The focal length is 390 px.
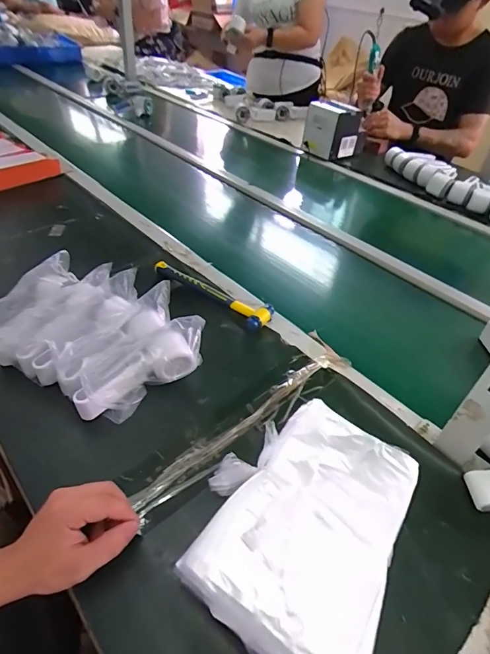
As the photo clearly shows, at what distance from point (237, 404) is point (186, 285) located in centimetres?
26.8

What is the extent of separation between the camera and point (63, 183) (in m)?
1.011

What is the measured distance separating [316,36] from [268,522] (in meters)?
1.867

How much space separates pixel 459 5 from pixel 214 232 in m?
1.237

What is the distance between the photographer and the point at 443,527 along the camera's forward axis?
0.429 metres

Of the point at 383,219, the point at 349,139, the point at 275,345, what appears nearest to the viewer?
the point at 275,345

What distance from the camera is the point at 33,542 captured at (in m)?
0.352

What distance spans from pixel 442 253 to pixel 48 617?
196.8cm

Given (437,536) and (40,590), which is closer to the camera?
(40,590)

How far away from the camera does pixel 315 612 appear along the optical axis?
1.081 feet

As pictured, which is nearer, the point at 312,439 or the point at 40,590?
the point at 40,590

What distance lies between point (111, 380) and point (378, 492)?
330mm

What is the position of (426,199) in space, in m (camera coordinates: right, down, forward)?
(0.524, -0.366, 1.131)

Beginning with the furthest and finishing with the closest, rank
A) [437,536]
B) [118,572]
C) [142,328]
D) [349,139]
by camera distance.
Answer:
[349,139], [142,328], [437,536], [118,572]

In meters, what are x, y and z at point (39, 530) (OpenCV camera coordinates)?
(-0.186, 0.185, 0.356)

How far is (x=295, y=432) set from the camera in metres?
0.445

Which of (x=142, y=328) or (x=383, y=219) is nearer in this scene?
(x=142, y=328)

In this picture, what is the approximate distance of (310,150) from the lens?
50.76 inches

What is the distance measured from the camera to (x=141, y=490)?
1.438ft

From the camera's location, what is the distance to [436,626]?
36.3cm

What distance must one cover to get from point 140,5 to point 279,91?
32.60 inches

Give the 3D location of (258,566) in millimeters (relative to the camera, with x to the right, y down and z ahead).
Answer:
(12, 215, 352)

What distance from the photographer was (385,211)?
1.647 meters
